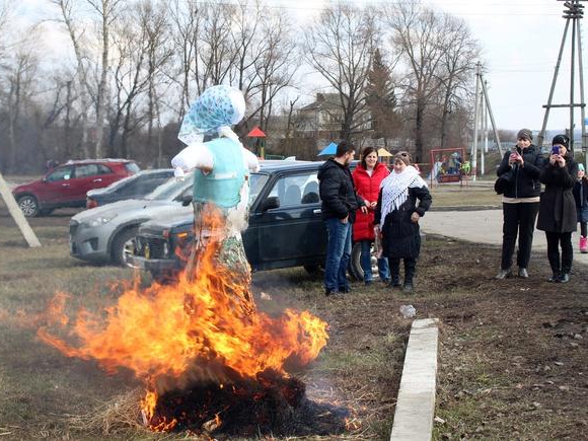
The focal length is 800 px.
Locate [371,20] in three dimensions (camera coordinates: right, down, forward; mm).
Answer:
(6024, -15516, 62345)

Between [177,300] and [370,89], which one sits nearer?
[177,300]

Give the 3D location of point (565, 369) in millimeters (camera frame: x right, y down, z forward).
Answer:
(1924, 1057, 5707)

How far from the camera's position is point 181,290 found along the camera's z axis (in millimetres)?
5153

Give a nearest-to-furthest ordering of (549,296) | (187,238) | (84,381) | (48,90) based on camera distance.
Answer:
(84,381) → (549,296) → (187,238) → (48,90)

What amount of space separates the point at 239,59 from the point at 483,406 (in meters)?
37.5

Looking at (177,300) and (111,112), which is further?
(111,112)

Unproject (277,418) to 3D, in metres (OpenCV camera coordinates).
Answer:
(-0.10, 1.18, 4.77)

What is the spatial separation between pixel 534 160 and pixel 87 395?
6050 mm

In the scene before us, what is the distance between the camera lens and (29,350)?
7.02 meters

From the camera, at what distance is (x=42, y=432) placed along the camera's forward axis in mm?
4844

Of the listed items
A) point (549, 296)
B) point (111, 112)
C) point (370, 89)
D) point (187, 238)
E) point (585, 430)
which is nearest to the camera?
point (585, 430)

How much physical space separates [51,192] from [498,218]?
13.9m

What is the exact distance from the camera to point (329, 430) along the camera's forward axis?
477 centimetres

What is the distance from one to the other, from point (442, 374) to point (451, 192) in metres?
30.5

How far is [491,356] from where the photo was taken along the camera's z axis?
633cm

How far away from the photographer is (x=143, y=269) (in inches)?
429

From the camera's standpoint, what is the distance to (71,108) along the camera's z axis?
2462 cm

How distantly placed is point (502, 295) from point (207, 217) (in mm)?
4698

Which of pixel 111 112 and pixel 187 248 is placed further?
pixel 111 112

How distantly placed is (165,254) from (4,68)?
26.5 ft

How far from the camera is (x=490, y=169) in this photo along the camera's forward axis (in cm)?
6473

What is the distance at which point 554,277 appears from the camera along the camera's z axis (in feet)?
30.4
